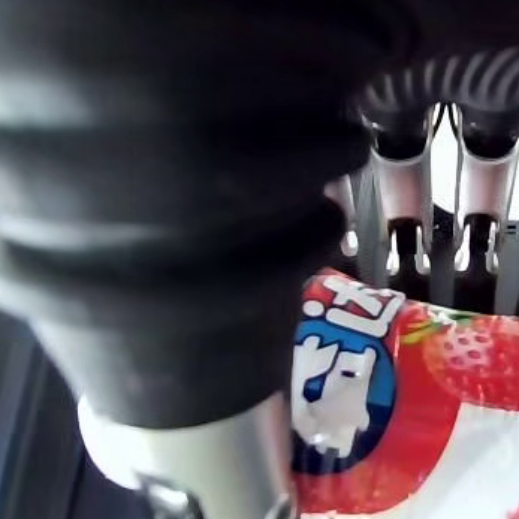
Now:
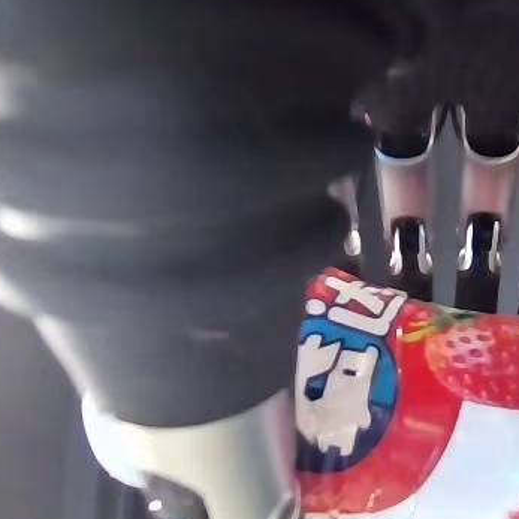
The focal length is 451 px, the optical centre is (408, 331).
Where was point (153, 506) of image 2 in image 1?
on the gripper
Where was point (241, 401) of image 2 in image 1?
on the gripper
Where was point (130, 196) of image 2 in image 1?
on the gripper
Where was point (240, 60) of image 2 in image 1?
on the gripper
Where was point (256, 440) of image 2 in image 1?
on the gripper
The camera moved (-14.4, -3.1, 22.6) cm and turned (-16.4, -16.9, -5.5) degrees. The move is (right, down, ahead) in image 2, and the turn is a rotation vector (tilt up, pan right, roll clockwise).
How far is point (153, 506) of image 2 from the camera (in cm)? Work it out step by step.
Match in image 1: it moves with the camera, so can't triangulate
Estimated depth ≈ 6.8 cm
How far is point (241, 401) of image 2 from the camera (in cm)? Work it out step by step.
Match in image 1: it moves with the camera, so can't triangulate
Estimated depth ≈ 6.2 cm
